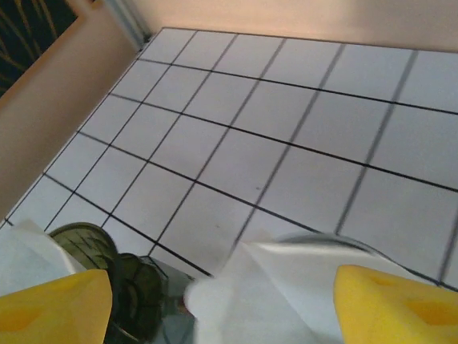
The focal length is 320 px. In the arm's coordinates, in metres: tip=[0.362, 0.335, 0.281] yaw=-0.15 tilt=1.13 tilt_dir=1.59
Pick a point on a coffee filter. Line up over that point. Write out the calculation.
Coffee filter: pixel (278, 292)
Going straight down, the gripper lands at: (285, 337)
Offset right in the picture ≈ 0.003 m
Offset up in the picture ≈ 0.019 m
Picture right, in the arm's axes = (cos(yaw), sin(yaw)) = (cos(-0.15), sin(-0.15)) = (0.989, -0.149)
Picture up, in the arm's axes = (-sin(yaw), cos(yaw)) = (0.149, 0.989)
Move = offset right * picture right + offset up * picture up = 0.003 * (0.989, -0.149) + 0.019 * (0.149, 0.989) = (0.006, 0.018) m
Target = tip + move = (0.362, 0.335) + (0.006, 0.018) = (0.368, 0.353) m
Distance to move = sqrt(0.006^2 + 0.018^2) = 0.019 m
Lined up to begin with (within 0.02 m)? 0.019 < 0.02, so yes
